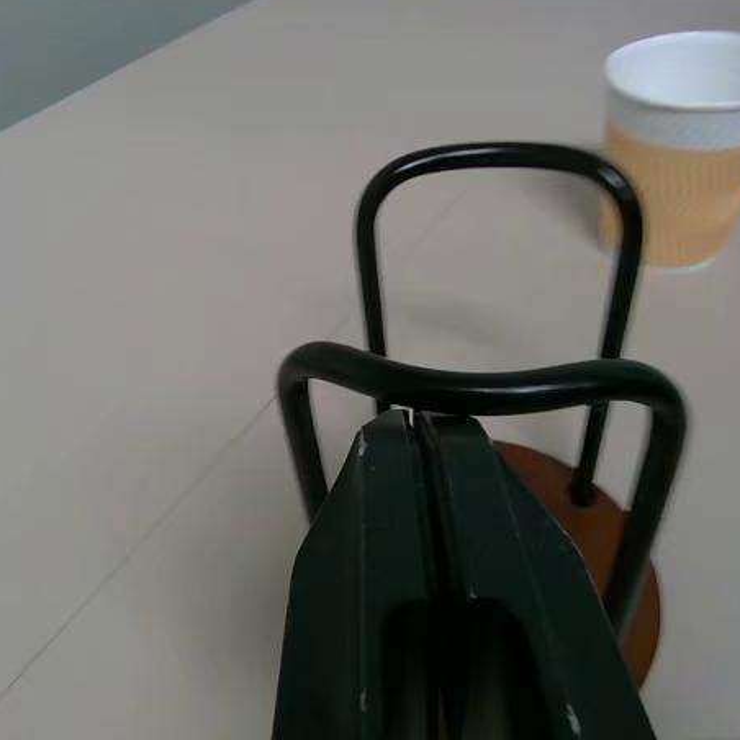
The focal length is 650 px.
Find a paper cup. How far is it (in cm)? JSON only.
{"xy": [708, 149], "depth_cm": 25.8}
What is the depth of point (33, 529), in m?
0.245
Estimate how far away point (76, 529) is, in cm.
24.3
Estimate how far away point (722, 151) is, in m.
0.257
